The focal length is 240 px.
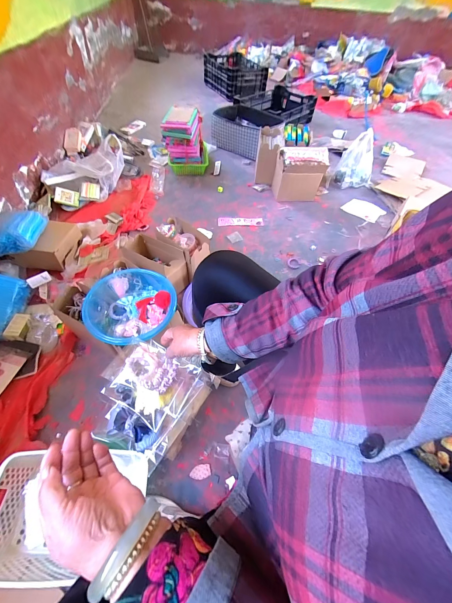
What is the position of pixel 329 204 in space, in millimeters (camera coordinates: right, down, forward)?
(609, -573, 1434)

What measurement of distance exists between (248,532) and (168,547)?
131 millimetres

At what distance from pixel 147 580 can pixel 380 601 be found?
17.2 cm

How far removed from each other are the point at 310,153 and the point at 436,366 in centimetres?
138.8

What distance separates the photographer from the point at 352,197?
1.497 meters

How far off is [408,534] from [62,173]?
67.79 inches

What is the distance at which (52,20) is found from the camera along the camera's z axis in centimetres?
148.8

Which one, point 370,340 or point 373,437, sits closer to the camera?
point 373,437

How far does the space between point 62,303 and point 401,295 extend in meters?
0.820

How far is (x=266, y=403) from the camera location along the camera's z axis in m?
0.323

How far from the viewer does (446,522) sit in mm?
106

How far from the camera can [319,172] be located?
131.1cm

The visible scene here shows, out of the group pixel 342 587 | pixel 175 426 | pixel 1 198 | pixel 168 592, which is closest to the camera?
pixel 342 587

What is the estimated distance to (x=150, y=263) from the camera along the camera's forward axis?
84.3 cm

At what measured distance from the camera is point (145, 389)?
1.588 feet

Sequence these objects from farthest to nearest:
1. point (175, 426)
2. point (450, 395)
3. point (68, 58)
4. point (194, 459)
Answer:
1. point (68, 58)
2. point (194, 459)
3. point (175, 426)
4. point (450, 395)

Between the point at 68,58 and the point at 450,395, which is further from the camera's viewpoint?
the point at 68,58

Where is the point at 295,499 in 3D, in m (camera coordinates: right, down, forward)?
(0.055, 0.155, 0.191)

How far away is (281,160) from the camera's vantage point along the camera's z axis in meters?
1.271

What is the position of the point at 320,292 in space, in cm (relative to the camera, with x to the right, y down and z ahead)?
(12.4, -1.2, 32.0)

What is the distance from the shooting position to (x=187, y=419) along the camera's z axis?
0.524 metres

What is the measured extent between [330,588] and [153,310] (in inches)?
23.25

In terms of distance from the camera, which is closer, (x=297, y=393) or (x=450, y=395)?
(x=450, y=395)
